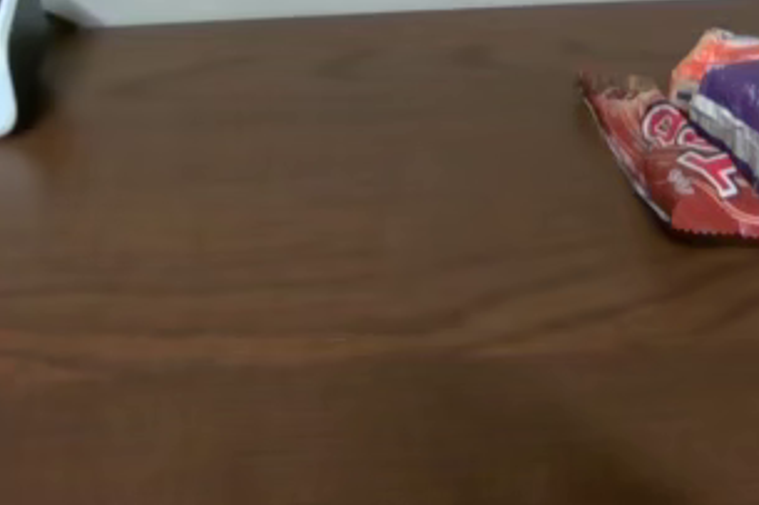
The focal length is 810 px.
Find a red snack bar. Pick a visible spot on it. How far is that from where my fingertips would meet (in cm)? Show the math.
Where the fingertips would meet: at (364, 432), depth ≈ 9.5 cm
Red snack bar: at (685, 177), depth ≈ 37.0 cm
Forward = object depth - fingertip depth = 37.0 - 9.5 = 27.5 cm
Right of the fingertips ≈ 14.7 cm
Down from the fingertips ≈ -1.6 cm
Straight-line distance = √(forward² + right² + down²) = √(27.5² + 14.7² + (-1.6)²) = 31.2 cm
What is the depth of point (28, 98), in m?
0.501
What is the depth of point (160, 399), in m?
0.309
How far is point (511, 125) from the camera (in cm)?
47.4
